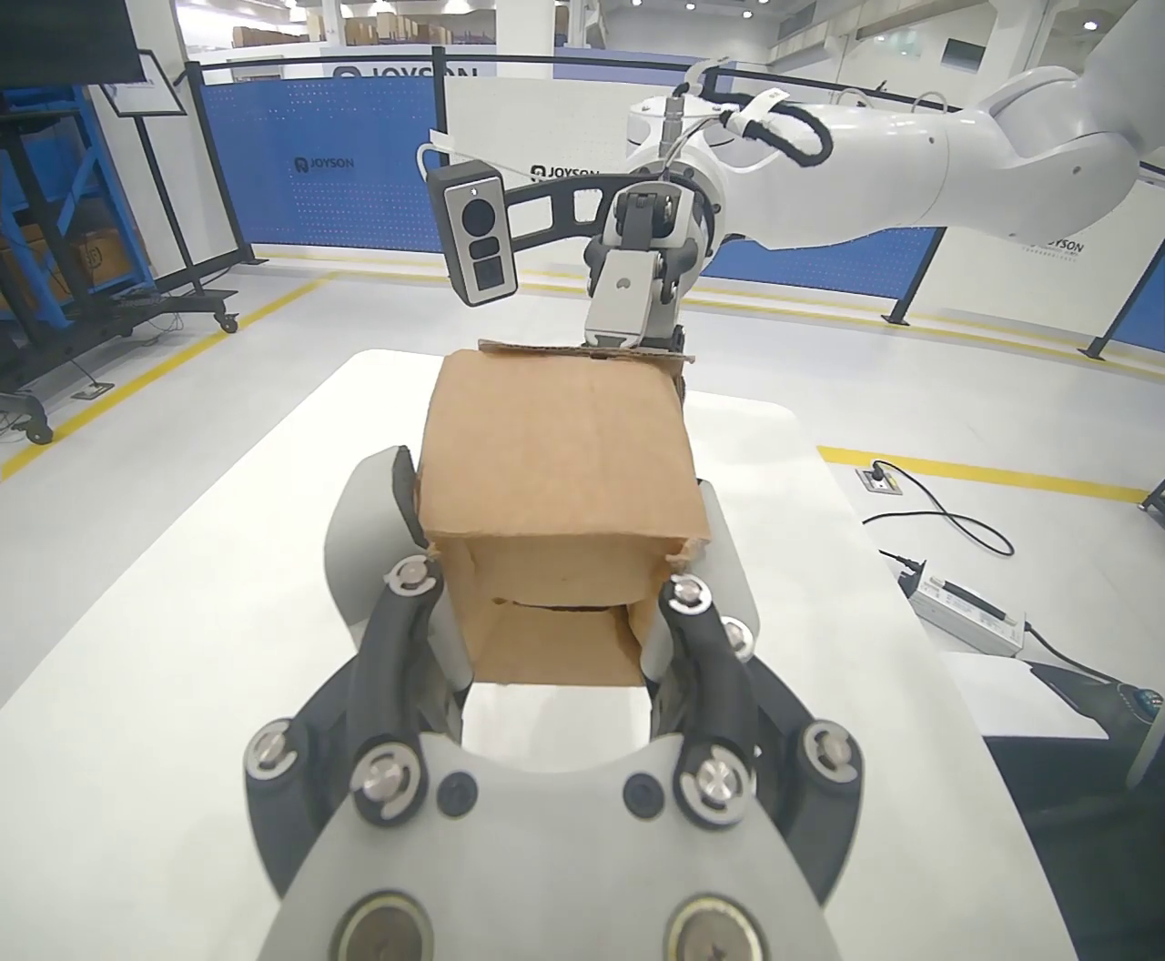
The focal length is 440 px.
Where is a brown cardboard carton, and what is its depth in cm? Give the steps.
Pixel: (560, 501)
Edge pixels: (419, 510), (706, 519)
Apparent size = sqrt((706 - 419)^2 + (519 - 510)^2) = 287 px
Real size: about 6.8 cm
Depth = focal length * real size / apparent size = 440 * 6.8 / 287 = 10.4 cm
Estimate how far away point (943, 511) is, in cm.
138.2
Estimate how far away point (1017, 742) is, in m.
0.463
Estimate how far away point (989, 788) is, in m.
0.234
